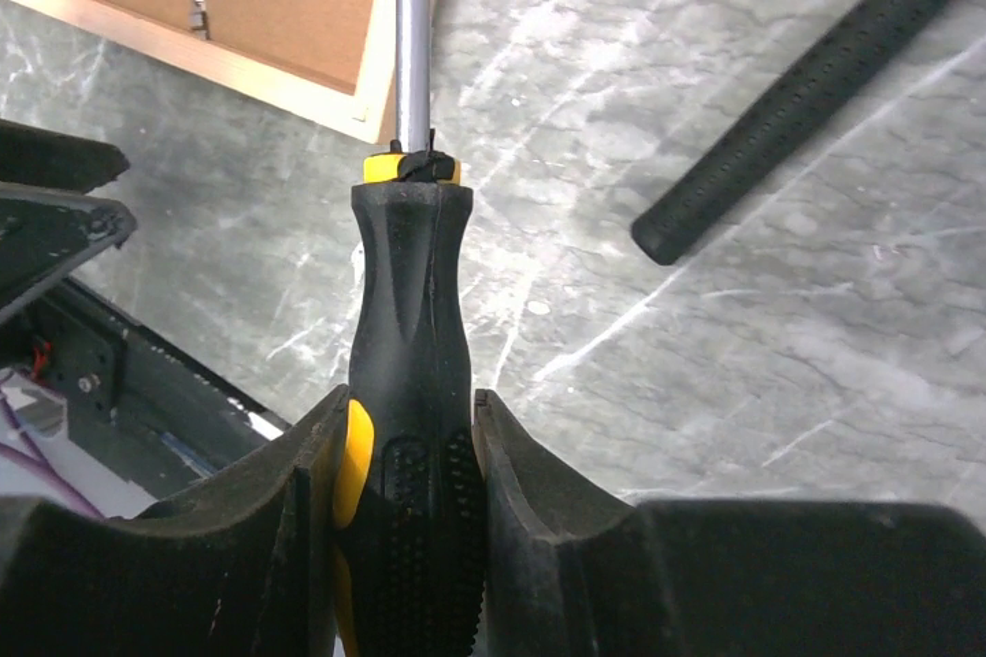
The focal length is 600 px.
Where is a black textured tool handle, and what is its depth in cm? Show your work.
Pixel: (764, 126)
Edge pixels: (764, 92), (808, 138)
Size in pixels = √((808 - 764)² + (138 - 92)²) = 64 px
Physical size ≈ 1.9 cm
Depth = focal length × physical size / size in pixels = 600 × 1.9 / 64 = 17.8 cm
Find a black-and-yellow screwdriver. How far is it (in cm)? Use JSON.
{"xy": [410, 485], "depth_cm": 9.7}
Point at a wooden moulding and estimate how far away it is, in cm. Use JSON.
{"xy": [306, 85], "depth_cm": 24.2}
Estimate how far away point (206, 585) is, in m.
0.06
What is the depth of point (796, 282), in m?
0.20
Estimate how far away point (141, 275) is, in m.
0.36
